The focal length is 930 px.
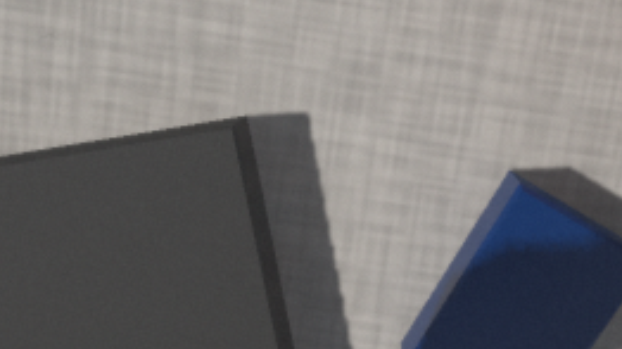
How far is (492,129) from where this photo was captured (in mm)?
254

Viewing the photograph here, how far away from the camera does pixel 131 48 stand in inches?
10.17

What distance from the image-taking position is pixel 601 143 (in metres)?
0.252

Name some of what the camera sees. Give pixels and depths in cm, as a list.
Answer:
- box (108, 302): 24.6 cm
- block (521, 305): 23.8 cm

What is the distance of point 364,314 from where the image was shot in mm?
266

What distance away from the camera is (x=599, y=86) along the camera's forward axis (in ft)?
0.820

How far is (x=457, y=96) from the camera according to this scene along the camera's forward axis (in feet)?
0.832

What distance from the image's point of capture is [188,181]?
23.9 cm
